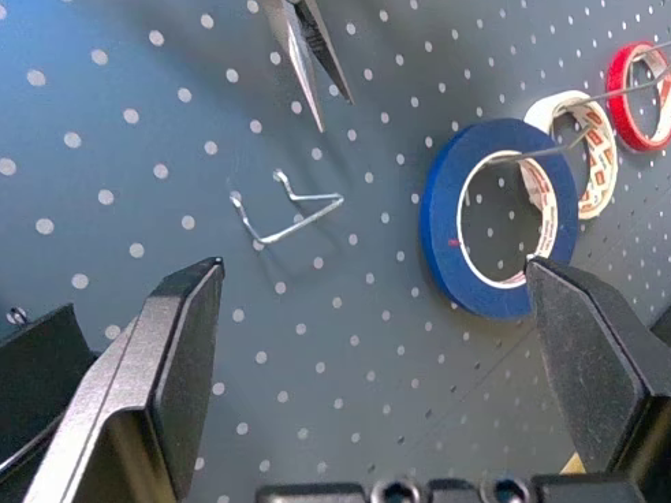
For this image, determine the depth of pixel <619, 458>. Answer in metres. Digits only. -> 0.085
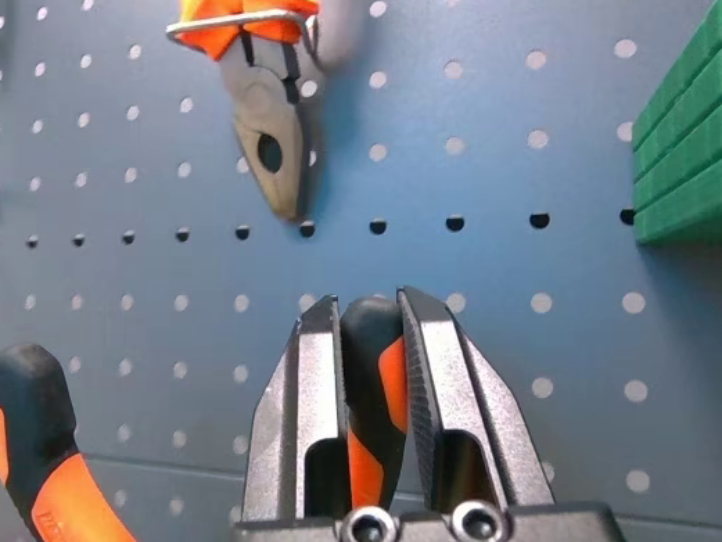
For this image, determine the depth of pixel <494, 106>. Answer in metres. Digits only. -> 0.225
